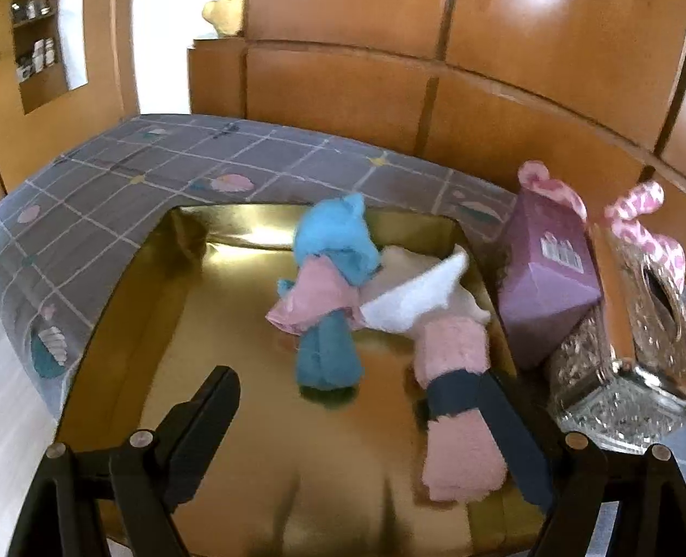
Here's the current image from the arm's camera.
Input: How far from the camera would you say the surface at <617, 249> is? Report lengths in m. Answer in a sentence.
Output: The range from the camera to the surface at <617, 249> is 0.204 m.
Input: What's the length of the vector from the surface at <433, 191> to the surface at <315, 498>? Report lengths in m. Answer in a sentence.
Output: A straight line from the surface at <433, 191> to the surface at <315, 498> would be 0.388 m long.
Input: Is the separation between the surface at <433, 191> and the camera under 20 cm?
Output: no
